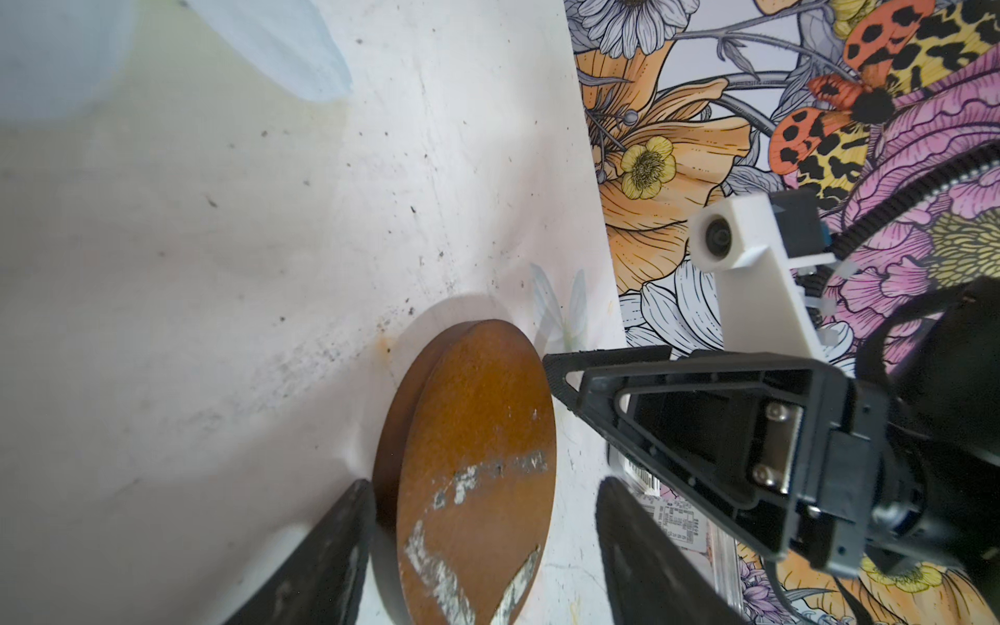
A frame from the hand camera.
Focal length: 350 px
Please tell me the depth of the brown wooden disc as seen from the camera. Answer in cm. 12
